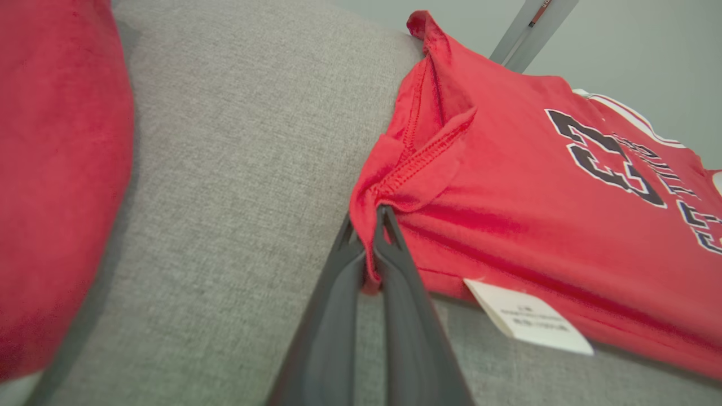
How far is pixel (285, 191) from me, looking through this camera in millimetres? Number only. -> 115
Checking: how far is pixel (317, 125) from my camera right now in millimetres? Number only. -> 143
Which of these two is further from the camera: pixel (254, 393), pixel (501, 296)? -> pixel (501, 296)
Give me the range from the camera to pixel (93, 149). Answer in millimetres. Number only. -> 85
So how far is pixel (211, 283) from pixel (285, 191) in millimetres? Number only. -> 44
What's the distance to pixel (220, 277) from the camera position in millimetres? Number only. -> 91
